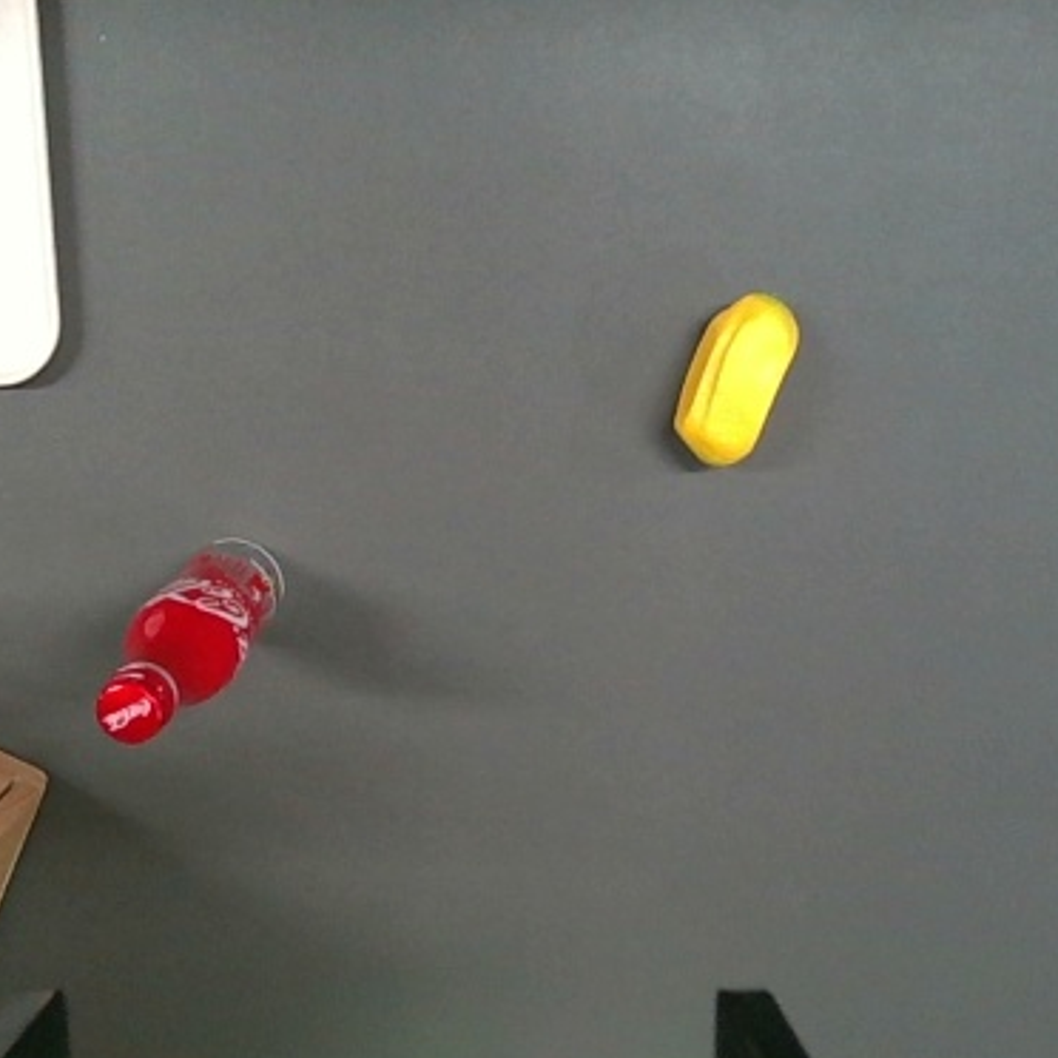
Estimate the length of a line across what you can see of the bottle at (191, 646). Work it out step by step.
Physical size ≈ 5.2 cm
Endpoints: (146, 601), (228, 683)
Size in pixels = sqrt((228 - 146)^2 + (683 - 601)^2) = 116 px
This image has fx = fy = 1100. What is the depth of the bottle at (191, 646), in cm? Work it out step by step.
Depth = focal length * physical size / size in pixels = 1100 * 5.2 / 116 = 49.3 cm
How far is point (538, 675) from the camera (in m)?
0.612
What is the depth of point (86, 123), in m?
0.529
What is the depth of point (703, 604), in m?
0.596
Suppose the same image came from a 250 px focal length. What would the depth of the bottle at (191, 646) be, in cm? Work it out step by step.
Depth = focal length * physical size / size in pixels = 250 * 5.2 / 116 = 11.2 cm
